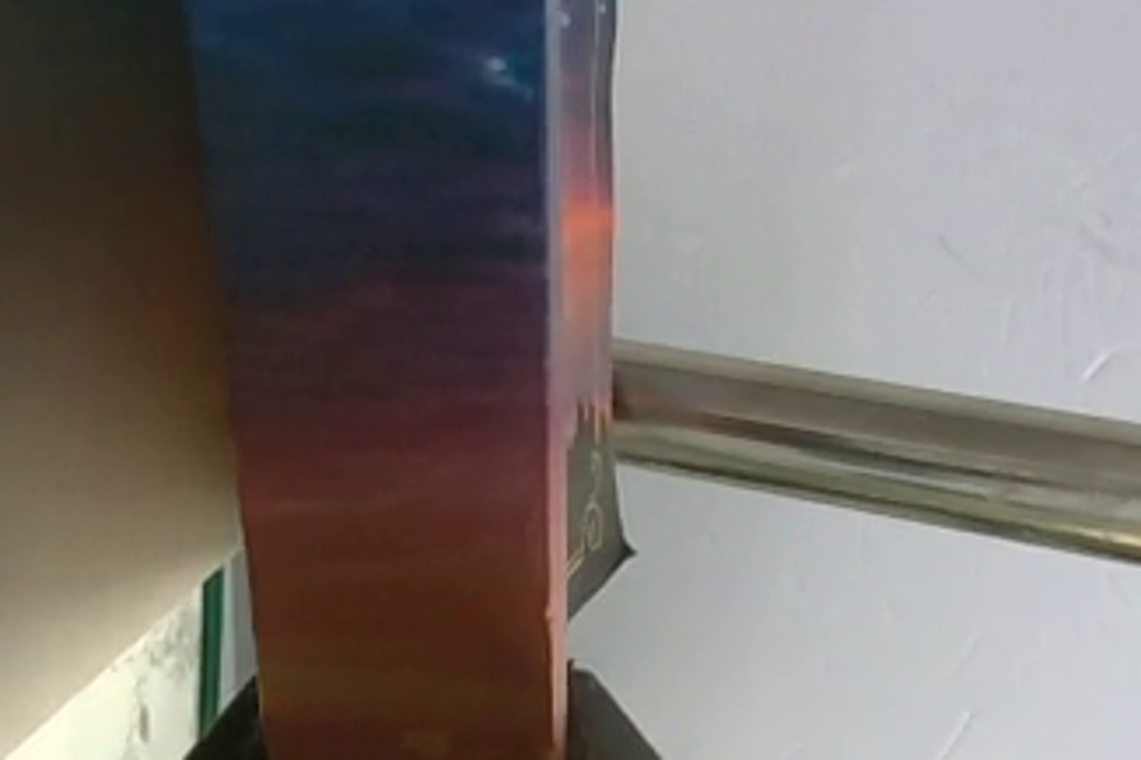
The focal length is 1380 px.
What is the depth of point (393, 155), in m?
0.085
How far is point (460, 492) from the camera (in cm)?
9.5
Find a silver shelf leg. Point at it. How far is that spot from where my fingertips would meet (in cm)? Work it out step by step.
Where the fingertips would meet: at (432, 695), depth ≈ 14.9 cm
Silver shelf leg: at (1058, 492), depth ≈ 24.8 cm
Ahead = object depth − fingertip depth = 24.8 − 14.9 = 9.9 cm
Right of the fingertips ≈ 11.3 cm
Down from the fingertips ≈ -2.4 cm
Total distance = √(ahead² + right² + down²) = √(9.9² + 11.3² + (-2.4)²) = 15.2 cm
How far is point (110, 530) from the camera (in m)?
0.186
